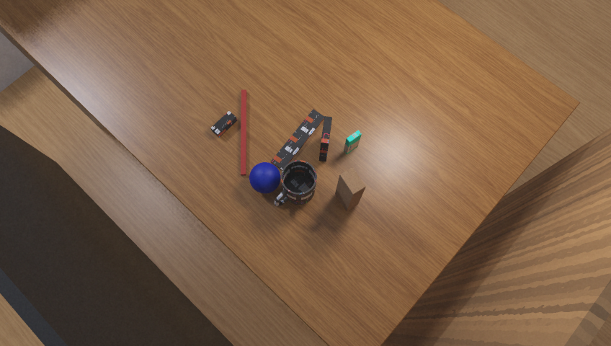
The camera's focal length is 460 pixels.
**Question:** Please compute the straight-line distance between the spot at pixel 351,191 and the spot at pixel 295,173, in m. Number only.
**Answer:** 0.173

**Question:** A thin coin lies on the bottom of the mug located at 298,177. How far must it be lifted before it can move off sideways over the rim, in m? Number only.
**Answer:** 0.087

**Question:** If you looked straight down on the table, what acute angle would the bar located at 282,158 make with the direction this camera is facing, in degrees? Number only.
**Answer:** 36

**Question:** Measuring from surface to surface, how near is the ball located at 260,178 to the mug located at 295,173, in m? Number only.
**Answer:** 0.006

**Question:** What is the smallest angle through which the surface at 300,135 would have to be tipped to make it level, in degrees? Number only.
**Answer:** 0

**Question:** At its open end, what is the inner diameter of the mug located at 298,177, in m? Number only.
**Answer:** 0.066

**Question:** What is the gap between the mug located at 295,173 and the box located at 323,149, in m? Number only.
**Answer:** 0.044

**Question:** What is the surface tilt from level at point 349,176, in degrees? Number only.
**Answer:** 0

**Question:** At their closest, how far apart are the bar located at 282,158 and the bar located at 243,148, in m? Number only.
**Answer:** 0.055

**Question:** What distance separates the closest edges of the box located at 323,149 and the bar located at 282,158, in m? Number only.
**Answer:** 0.022

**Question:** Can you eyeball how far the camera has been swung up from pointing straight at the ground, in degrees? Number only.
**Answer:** 18

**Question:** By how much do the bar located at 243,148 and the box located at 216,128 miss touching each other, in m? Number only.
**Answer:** 0.009

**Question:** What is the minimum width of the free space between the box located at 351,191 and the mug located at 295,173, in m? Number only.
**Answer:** 0.042

